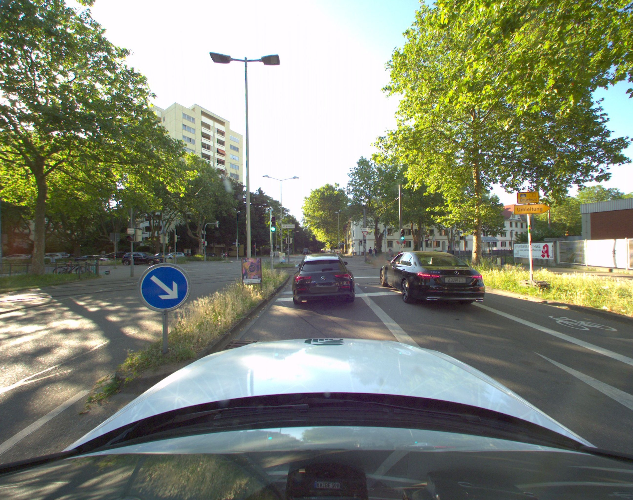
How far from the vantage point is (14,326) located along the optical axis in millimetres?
5394

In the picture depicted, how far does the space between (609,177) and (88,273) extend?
29.5 meters

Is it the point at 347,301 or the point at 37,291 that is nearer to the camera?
the point at 347,301

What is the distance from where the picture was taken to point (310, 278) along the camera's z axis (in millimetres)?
6068

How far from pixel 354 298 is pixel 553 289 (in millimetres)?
6526

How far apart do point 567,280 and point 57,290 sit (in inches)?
813

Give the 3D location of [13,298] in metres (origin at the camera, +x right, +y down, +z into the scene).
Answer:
(-11.03, 1.78, 8.49)

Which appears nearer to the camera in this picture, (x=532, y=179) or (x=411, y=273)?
(x=411, y=273)

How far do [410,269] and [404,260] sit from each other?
2.82 feet

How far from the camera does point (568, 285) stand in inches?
333

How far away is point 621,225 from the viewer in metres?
18.4

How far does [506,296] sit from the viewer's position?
24.6 feet

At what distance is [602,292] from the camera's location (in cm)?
683

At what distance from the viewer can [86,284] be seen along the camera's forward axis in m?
12.1

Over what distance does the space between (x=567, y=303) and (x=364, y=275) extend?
27.4 ft

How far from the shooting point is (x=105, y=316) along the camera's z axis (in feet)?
19.7

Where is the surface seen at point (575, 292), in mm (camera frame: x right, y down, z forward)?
(7232, 1229, 6738)

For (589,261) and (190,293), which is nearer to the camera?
(190,293)

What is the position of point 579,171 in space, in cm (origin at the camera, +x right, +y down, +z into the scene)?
(1478, -435, 1354)

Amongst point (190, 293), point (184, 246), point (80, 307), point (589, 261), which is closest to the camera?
point (190, 293)

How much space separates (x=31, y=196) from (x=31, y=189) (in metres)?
1.15

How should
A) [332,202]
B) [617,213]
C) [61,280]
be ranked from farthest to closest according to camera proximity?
1. [332,202]
2. [617,213]
3. [61,280]

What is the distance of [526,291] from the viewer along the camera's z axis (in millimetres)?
7703
